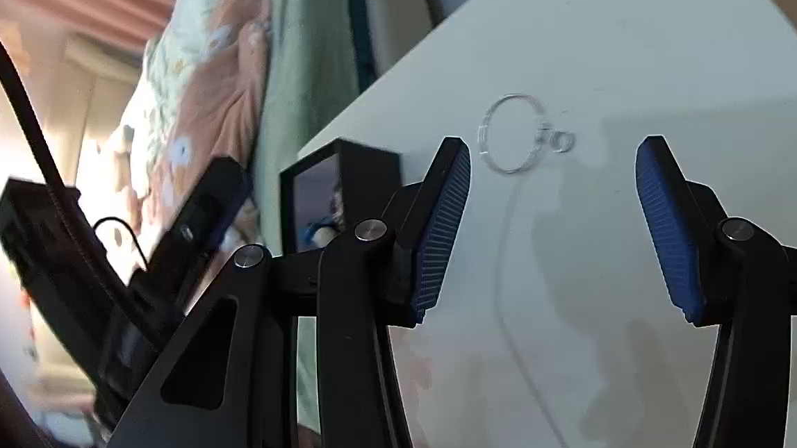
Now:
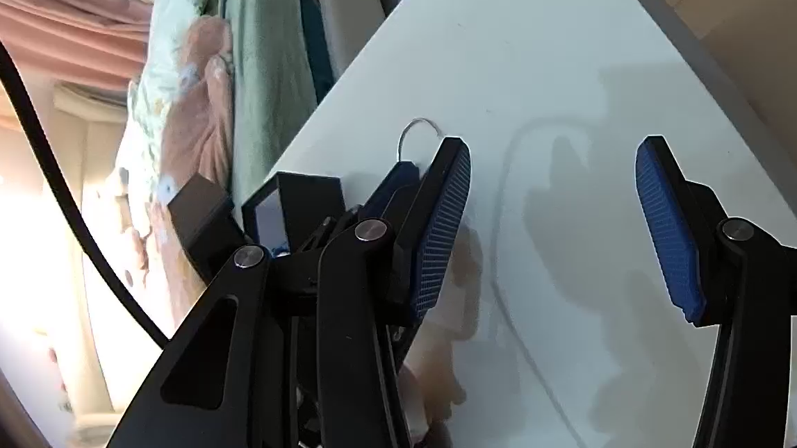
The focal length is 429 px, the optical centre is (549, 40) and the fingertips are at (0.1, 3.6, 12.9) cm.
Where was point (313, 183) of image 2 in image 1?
[373, 155]
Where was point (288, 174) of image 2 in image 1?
[348, 142]
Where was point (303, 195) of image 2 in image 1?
[363, 165]
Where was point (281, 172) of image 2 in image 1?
[340, 139]
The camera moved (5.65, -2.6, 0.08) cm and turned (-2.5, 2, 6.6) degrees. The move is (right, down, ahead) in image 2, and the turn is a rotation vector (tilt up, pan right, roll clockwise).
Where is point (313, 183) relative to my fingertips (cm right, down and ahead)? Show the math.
Match in image 1: (373, 155)
Lens distortion: too large to triangulate
Estimated depth ≈ 28.8 cm
Right of the camera ≈ -18.7 cm
Down from the camera ≈ 11.3 cm
Offset = (right, down, depth) − fingertips = (-18.7, 11.3, 28.8) − (0.1, 3.6, 12.9) = (-18.8, 7.7, 15.9) cm
Would closing now pinch that exact spot? no
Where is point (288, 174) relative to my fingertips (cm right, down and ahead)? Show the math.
Match in image 1: (348, 142)
Lens distortion: too large to triangulate
Estimated depth ≈ 27.2 cm
Right of the camera ≈ -20.0 cm
Down from the camera ≈ 10.3 cm
Offset = (right, down, depth) − fingertips = (-20.0, 10.3, 27.2) − (0.1, 3.6, 12.9) = (-20.1, 6.7, 14.3) cm
Would closing now pinch that exact spot? no
